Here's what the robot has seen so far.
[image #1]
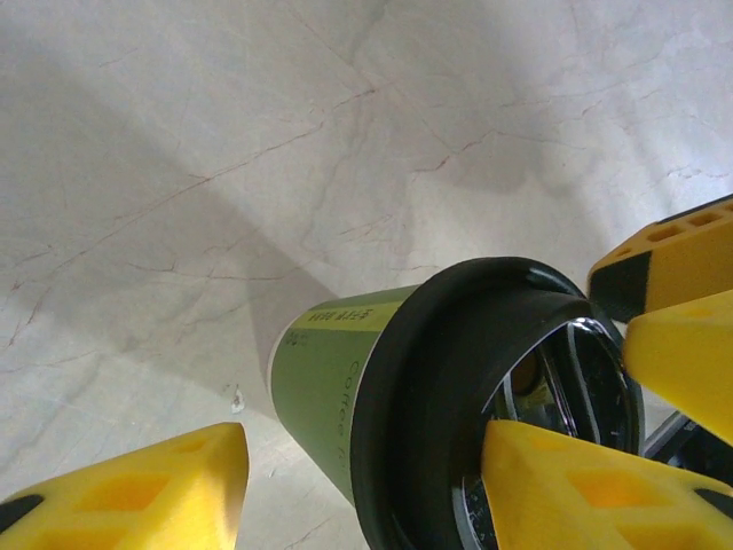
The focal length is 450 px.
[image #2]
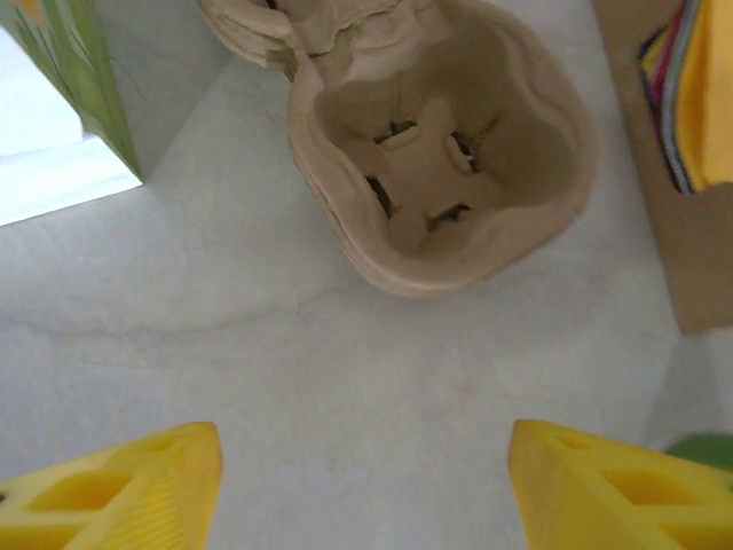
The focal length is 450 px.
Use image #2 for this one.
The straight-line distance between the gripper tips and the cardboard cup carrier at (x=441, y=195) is 134 mm.
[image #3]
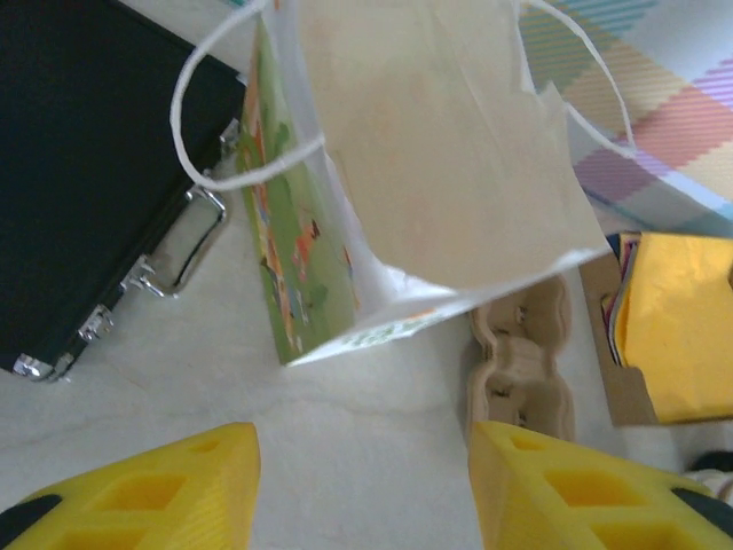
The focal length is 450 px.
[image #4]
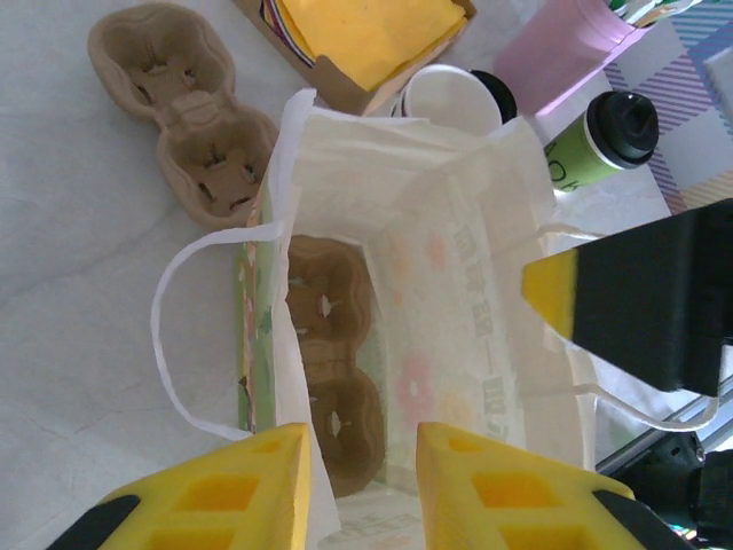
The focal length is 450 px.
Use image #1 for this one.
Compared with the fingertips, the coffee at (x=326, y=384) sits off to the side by 10 mm to the left.
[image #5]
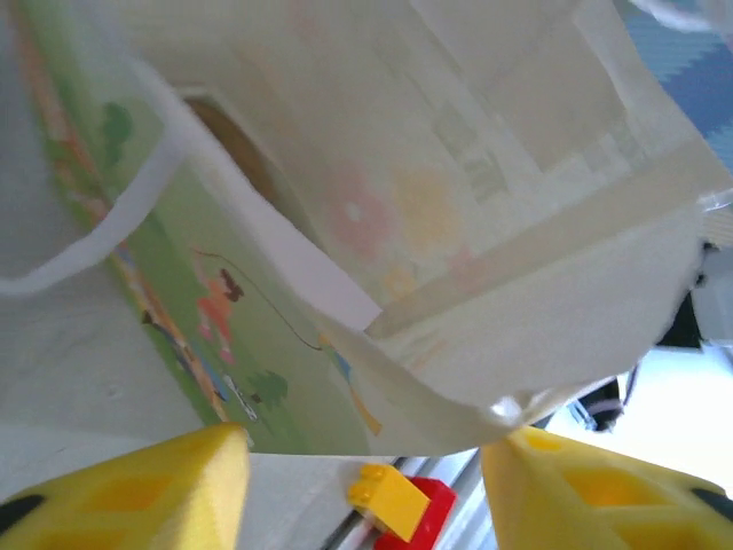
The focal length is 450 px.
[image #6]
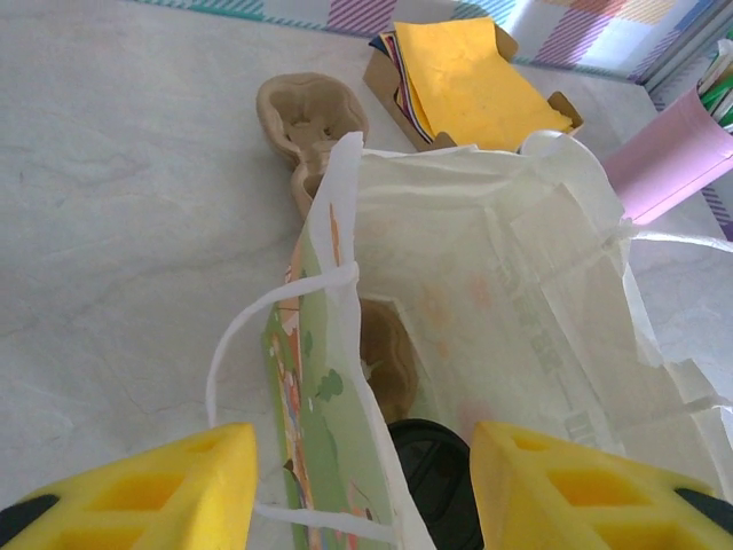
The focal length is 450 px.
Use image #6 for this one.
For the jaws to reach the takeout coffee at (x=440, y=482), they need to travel 47 mm to the right, 150 mm down and 115 mm forward.
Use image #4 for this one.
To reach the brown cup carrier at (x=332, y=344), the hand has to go left.
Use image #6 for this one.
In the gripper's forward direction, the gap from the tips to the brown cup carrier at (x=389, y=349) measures 250 mm.
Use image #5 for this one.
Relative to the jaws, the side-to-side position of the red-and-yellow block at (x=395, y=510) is 23 mm to the right.
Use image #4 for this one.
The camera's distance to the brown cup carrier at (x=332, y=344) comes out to 382 mm.
